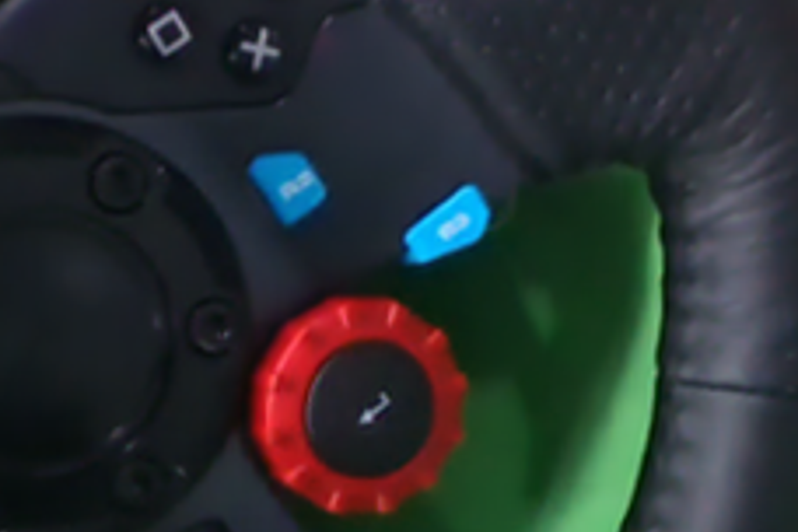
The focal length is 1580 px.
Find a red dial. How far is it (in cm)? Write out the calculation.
Location: (358, 383)
Opposite edges: (360, 299), (360, 512)
Size in pixels = 512 − 299 = 213 px
Actual size ≈ 3.5 cm
Depth = focal length × actual size / size in pixels = 1580 × 3.5 / 213 = 26.0 cm
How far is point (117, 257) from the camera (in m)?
0.250
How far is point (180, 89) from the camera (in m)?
0.250
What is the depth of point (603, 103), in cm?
25.4
